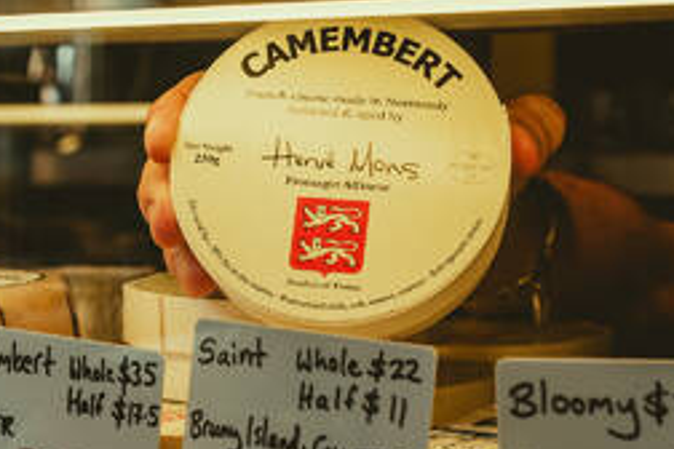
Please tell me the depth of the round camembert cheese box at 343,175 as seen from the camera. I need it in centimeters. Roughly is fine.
80 centimeters
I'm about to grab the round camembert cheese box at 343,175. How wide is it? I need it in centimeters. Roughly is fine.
11 centimeters
